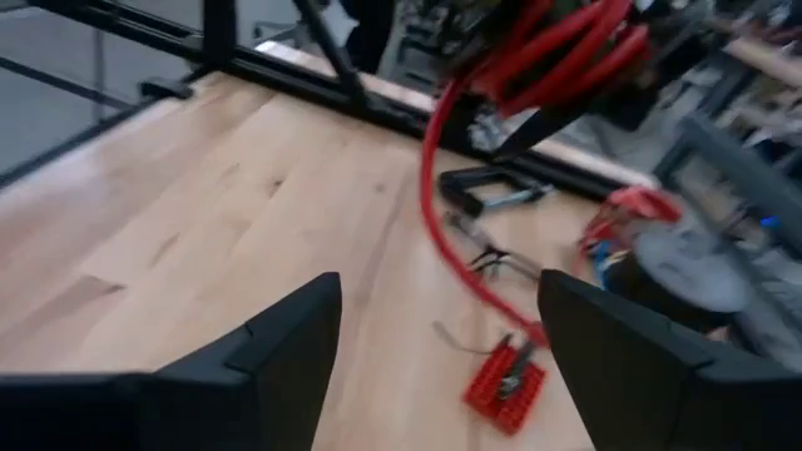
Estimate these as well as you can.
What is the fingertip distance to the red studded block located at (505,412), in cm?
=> 22.8
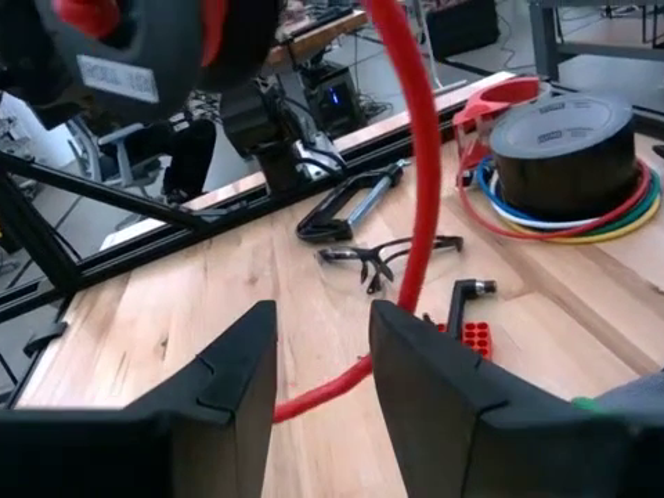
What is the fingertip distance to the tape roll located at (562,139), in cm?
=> 35.9
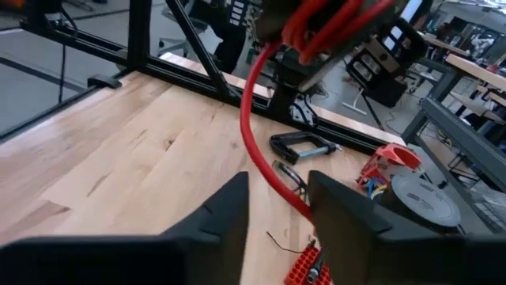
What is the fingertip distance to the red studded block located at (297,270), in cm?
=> 24.3
